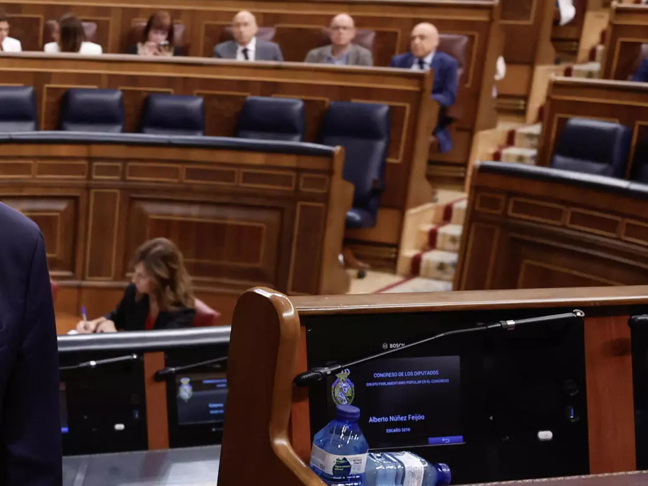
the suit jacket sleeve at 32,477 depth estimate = 229 cm
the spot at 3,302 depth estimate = 222 cm
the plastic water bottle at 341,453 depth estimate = 234 cm
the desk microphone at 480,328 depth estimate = 257 cm
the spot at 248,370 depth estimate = 239 cm
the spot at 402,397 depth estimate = 257 cm
